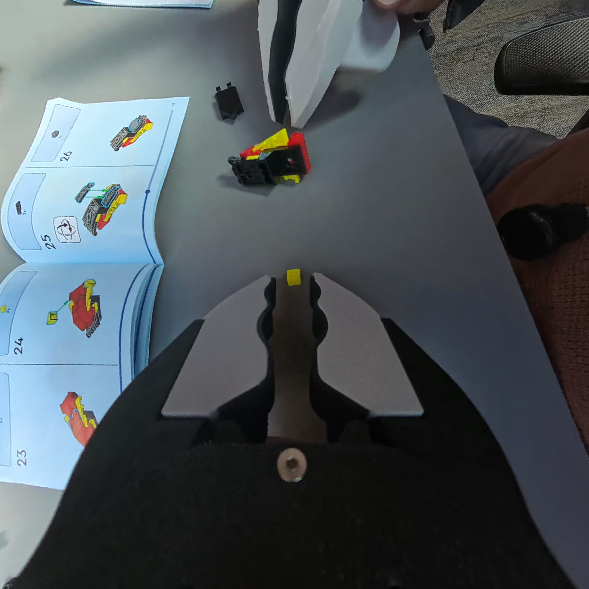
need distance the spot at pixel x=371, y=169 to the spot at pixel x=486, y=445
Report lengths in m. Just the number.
0.151
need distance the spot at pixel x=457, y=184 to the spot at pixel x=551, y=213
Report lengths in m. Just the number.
0.050
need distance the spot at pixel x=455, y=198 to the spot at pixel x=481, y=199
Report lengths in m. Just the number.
0.014
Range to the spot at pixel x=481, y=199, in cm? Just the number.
14.5
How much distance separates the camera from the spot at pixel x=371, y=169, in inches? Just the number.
6.1
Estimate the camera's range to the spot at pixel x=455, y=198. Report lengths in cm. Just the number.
14.7
